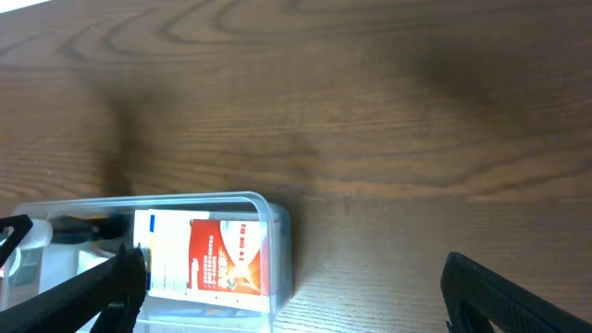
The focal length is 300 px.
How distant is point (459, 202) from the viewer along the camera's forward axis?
0.958 ft

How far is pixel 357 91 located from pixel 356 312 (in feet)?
0.777

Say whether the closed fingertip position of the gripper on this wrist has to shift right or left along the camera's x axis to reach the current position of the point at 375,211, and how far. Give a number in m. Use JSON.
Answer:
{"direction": "right", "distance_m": 0.086}

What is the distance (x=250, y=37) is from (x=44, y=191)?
403 millimetres

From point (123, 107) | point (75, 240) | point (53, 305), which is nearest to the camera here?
point (53, 305)

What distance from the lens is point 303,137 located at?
13.78 inches

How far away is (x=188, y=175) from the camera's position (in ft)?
1.283

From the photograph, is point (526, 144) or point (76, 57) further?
point (76, 57)

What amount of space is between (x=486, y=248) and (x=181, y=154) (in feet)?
1.190

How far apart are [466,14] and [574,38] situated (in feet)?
0.319

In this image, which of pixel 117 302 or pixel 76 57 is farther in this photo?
pixel 76 57

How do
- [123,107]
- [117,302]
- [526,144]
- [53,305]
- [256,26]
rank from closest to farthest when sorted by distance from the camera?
[53,305] < [117,302] < [526,144] < [256,26] < [123,107]

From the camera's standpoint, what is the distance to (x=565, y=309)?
0.841ft

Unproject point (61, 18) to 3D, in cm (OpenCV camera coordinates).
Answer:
(-40.0, -25.4, 51.3)

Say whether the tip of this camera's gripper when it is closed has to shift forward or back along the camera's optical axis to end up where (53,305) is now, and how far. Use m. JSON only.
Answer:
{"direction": "back", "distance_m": 0.033}

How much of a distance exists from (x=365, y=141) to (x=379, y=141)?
0.015m

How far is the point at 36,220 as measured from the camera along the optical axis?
1.000 feet

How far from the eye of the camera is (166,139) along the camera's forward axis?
410mm

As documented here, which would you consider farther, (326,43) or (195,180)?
(195,180)

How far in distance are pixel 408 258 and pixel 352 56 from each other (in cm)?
22.8

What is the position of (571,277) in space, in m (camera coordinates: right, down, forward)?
(0.241, 0.098, 0.258)

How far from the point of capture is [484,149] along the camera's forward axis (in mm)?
291

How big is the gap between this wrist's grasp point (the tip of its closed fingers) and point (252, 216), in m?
0.207

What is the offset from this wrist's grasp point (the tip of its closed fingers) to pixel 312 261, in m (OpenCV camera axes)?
(0.021, 0.070, 0.233)

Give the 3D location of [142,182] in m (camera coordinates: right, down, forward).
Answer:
(-0.207, 0.024, 0.412)

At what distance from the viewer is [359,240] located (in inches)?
12.44

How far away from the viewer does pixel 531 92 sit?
286 mm
